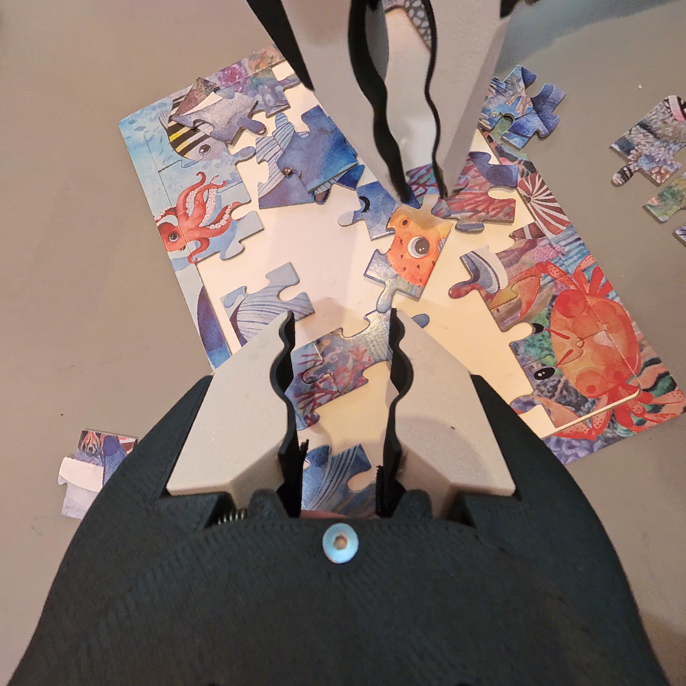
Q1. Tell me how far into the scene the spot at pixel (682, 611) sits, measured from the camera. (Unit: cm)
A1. The spot at pixel (682, 611) sits about 13.2 cm away.

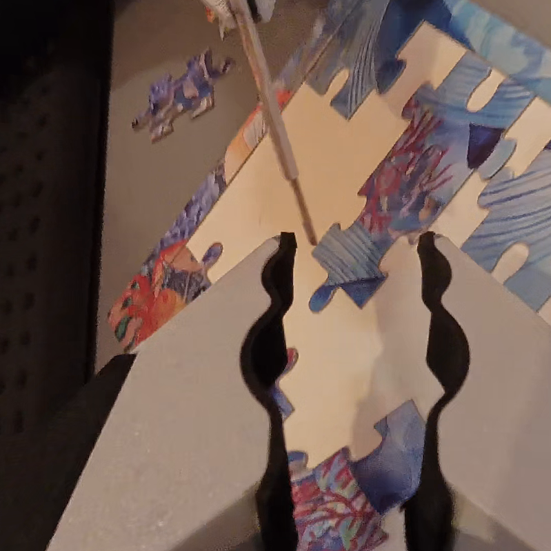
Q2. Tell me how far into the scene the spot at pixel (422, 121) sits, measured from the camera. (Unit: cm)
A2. The spot at pixel (422, 121) sits about 20.2 cm away.

